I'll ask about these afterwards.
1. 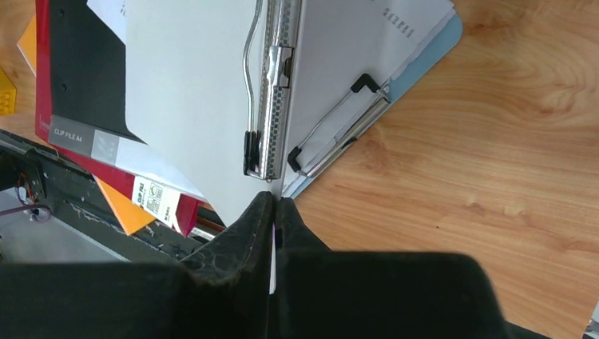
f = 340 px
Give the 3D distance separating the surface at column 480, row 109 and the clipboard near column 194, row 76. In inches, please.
9.6
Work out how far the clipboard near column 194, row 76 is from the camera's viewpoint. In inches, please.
12.7
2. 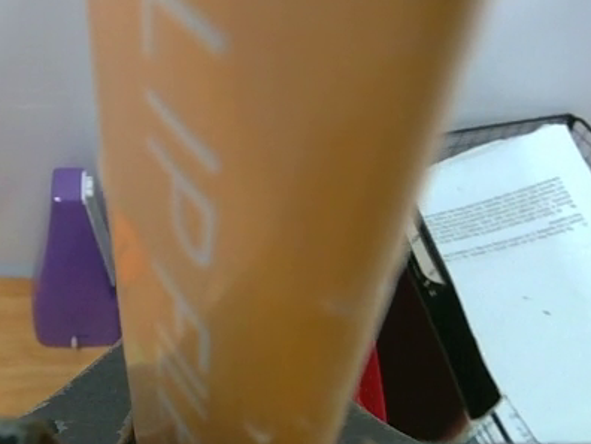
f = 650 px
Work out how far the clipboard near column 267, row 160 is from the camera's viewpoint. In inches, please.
1.8
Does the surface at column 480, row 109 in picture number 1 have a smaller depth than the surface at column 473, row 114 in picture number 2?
yes
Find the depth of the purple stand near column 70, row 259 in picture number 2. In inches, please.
21.6
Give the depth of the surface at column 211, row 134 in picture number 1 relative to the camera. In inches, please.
13.0
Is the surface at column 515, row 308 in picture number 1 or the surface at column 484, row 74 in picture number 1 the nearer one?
surface at column 484, row 74 in picture number 1
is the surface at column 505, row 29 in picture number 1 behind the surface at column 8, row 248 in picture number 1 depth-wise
no
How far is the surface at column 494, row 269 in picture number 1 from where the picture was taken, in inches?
9.8
